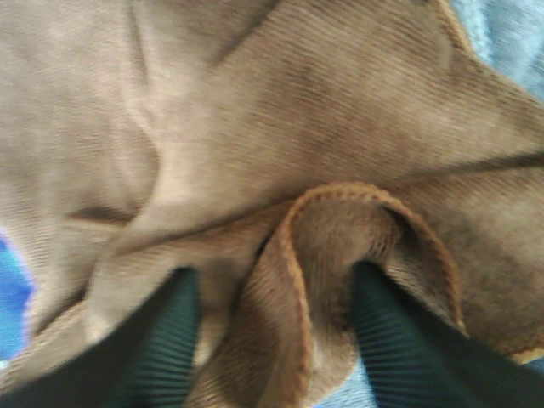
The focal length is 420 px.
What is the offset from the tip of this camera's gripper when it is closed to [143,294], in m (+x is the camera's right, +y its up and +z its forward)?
(-0.037, 0.000, 0.001)

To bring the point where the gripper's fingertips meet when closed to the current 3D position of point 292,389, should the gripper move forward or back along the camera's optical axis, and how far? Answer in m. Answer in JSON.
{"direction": "back", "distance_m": 0.035}

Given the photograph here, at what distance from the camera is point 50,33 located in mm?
145

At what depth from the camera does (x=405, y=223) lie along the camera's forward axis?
0.359 ft

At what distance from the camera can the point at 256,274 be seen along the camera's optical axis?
0.354 feet

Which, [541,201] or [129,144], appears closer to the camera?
[541,201]

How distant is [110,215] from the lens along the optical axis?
14.3 centimetres

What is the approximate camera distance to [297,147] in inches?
4.43

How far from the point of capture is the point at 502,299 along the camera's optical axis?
0.383 feet

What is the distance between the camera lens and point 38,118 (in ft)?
0.50

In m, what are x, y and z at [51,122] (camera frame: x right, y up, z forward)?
(-0.079, 0.022, 0.152)

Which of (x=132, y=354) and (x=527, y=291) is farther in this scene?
(x=527, y=291)

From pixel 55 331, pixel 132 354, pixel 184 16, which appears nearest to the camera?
pixel 132 354

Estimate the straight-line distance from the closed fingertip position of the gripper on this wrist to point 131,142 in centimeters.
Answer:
6.9

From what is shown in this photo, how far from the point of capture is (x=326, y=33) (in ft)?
0.34

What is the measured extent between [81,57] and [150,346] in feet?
0.34

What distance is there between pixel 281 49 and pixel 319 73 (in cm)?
1.1

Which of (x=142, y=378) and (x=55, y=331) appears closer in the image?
(x=142, y=378)

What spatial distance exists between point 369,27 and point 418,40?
0.01 metres

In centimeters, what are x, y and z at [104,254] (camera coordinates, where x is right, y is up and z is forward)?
(-5.1, -2.1, 13.0)

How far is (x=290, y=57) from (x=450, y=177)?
0.05 meters

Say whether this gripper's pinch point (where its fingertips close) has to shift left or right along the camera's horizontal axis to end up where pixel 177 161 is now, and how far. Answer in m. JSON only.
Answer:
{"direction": "left", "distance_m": 0.025}

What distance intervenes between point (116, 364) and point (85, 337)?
7.5 centimetres

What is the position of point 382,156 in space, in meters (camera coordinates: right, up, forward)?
(0.031, 0.008, 0.115)

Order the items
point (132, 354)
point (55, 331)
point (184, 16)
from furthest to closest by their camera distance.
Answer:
point (55, 331)
point (184, 16)
point (132, 354)

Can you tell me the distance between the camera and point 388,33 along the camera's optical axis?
104 millimetres

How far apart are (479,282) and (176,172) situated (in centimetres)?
9.0
